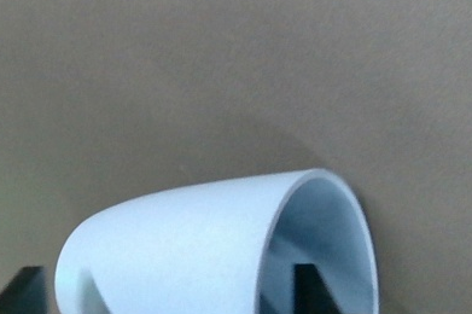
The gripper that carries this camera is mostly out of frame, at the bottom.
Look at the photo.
**sideways and vertical correction to aim the gripper at the light-blue cup at (x=197, y=286)? I need it in mm.**
About 10mm right and 22mm up.

**From this vantage point, how far off is the light-blue cup at (x=197, y=286)? I need it in mm.**
125mm or so.

